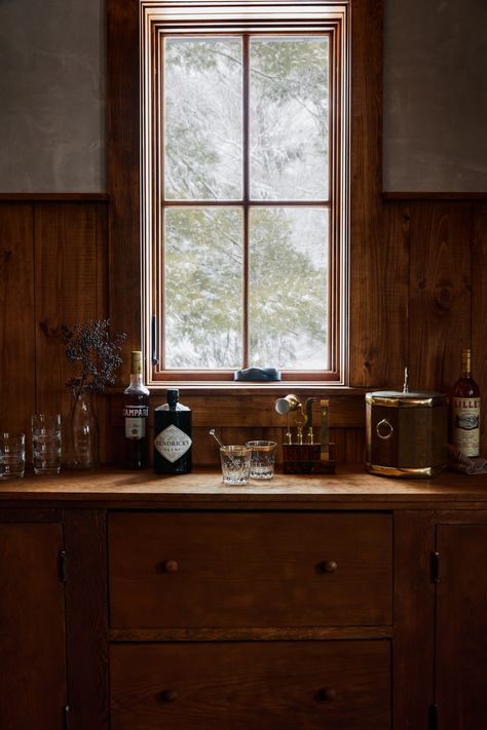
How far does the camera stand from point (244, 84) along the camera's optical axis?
2.27 meters

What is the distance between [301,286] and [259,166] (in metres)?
0.48

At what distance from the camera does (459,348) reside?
2.15m

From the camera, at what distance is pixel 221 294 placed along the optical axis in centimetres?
230

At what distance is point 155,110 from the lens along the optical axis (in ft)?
7.45

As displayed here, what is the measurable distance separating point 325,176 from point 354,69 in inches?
14.7

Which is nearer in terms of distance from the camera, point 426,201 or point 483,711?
point 483,711

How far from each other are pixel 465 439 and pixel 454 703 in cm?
79

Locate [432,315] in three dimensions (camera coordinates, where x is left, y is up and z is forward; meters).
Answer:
(-0.67, 0.18, 2.15)

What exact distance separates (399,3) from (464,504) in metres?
1.72

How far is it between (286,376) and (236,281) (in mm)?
406

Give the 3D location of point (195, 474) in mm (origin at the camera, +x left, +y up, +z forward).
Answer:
(157, -360, 1973)

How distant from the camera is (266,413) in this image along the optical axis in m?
2.13

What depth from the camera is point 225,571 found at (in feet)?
5.63

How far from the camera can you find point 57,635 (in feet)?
5.73

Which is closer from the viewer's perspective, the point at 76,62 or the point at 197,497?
the point at 197,497

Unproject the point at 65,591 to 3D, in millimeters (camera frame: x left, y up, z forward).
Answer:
(517, -658, 1745)

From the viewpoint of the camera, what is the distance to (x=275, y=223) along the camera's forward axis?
2289 mm

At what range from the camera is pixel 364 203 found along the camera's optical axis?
212 cm

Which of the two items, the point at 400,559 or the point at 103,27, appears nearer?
the point at 400,559

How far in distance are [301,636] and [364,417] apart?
2.51 ft
